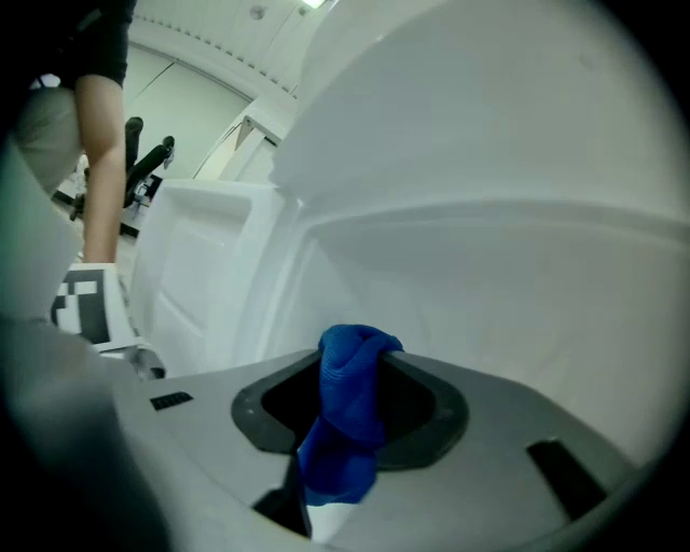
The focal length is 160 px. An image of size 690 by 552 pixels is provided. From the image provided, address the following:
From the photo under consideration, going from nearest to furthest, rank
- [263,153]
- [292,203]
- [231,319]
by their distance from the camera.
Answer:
[231,319], [292,203], [263,153]

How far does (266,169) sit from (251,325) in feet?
1.946

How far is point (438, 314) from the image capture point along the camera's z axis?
0.549 feet

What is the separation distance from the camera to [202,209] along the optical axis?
6.60 inches

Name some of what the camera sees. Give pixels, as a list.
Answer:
- white inner wall (484, 291)
- cloth (350, 415)

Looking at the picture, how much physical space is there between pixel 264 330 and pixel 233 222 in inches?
5.06

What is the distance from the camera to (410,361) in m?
0.086

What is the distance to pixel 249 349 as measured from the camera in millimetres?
111

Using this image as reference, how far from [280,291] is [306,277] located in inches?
0.88

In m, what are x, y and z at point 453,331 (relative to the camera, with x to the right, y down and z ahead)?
(0.118, 0.065, 0.157)

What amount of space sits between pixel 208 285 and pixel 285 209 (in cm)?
13.5

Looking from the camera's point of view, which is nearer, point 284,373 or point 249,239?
point 284,373

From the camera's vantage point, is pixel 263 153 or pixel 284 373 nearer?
pixel 284 373

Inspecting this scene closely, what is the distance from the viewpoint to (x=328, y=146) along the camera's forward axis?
2.79 inches

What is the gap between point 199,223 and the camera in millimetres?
175

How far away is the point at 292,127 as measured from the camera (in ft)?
0.208

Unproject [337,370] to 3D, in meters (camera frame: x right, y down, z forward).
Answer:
(-0.005, 0.058, 0.088)

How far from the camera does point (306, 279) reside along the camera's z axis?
0.124 meters
